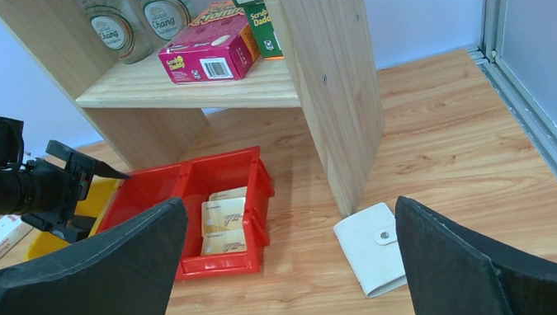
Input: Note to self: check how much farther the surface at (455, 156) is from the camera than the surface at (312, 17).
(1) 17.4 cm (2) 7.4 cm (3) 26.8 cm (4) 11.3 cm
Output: (1) 17.4 cm
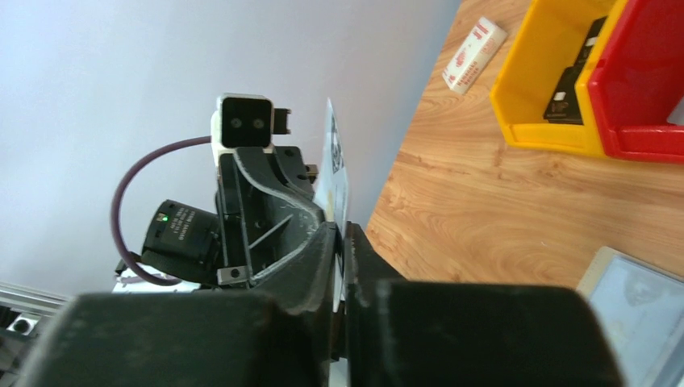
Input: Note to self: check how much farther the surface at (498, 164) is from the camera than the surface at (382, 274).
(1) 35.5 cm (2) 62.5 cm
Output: (1) 35.5 cm
